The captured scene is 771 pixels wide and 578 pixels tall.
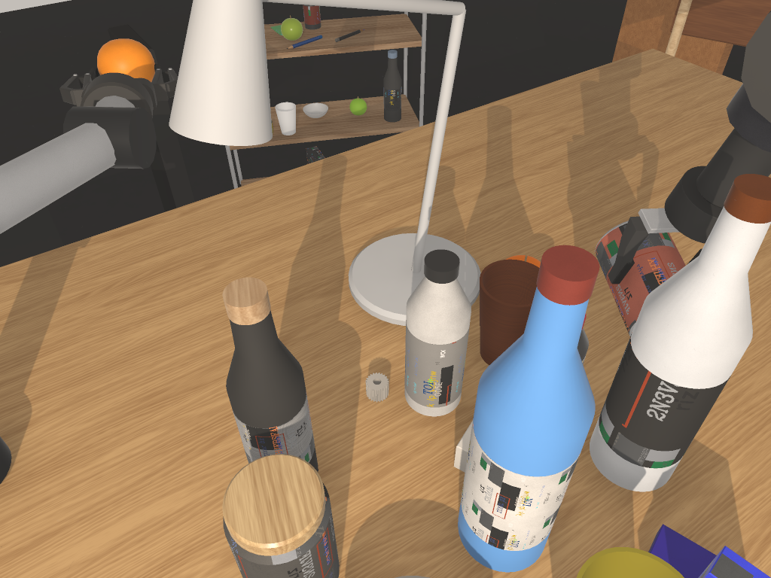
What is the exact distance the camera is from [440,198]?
0.895m

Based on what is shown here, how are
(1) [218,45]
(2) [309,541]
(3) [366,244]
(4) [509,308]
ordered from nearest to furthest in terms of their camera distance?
(1) [218,45], (2) [309,541], (4) [509,308], (3) [366,244]

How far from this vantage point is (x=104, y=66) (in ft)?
2.658

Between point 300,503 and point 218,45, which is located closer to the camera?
point 218,45

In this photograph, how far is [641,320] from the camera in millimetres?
456

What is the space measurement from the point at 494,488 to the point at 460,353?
6.22 inches

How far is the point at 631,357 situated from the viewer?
476 millimetres

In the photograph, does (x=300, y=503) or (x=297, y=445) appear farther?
(x=297, y=445)

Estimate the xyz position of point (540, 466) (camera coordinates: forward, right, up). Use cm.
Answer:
(38.5, 9.9, -11.3)

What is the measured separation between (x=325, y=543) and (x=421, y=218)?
0.393 meters

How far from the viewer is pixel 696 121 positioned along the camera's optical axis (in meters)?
1.064

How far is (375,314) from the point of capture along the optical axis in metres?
0.703

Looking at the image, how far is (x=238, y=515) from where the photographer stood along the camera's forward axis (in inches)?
15.72

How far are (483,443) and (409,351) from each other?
0.171 meters

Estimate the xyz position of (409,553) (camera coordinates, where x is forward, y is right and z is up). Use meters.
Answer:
(0.507, 0.020, -0.223)

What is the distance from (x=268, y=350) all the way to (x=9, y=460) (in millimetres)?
325

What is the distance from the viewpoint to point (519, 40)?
3.415 metres
